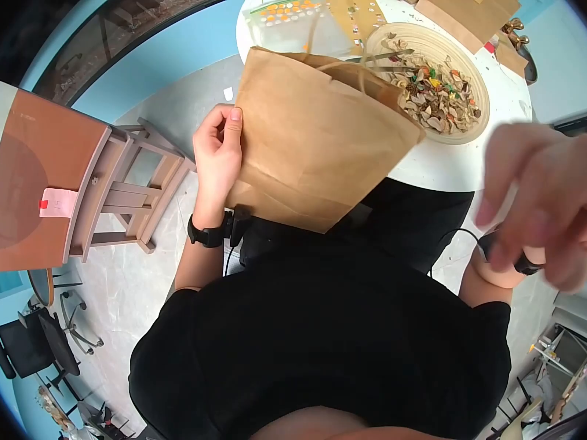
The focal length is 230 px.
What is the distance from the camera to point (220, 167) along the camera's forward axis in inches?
10.17

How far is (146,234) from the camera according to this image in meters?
0.985

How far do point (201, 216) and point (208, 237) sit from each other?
3.7 centimetres

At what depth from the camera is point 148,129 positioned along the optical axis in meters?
1.025

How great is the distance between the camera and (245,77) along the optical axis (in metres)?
0.209

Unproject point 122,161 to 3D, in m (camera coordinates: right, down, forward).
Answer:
(-0.937, -0.322, 0.939)

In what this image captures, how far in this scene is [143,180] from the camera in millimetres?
1172

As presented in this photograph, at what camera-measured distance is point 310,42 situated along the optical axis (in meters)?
0.356

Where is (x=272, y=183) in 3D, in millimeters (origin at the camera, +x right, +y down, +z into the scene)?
(-30, -52, 317)

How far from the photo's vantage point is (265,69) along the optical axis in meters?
0.198

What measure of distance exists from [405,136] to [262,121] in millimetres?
168

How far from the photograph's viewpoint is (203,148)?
0.824ft

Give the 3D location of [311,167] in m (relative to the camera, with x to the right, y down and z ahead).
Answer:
(0.021, -0.065, 0.272)

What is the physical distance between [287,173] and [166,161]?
33.38 inches

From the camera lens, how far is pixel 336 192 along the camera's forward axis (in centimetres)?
30.3
